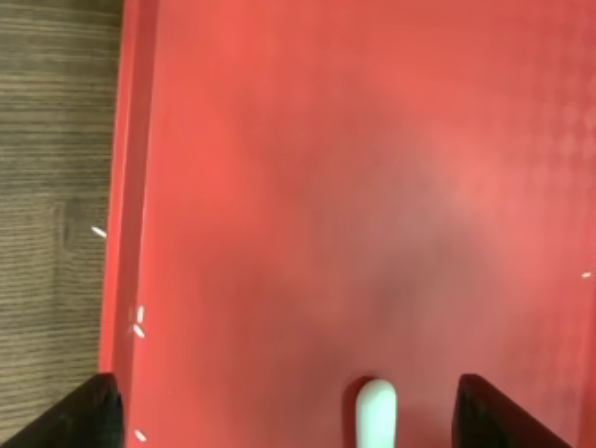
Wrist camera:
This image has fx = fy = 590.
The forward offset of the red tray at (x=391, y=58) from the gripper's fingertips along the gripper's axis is 20 centimeters.
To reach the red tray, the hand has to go right.
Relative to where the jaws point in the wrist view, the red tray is 1 centimeter up.
